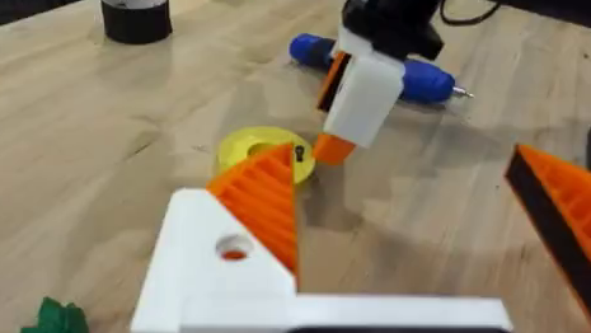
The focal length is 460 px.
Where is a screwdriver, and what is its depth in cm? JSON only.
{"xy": [431, 87], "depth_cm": 53.4}
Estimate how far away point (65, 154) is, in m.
0.419
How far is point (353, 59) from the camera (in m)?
0.314
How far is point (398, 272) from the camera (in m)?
0.354
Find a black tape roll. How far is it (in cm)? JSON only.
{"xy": [135, 3], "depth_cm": 59.7}
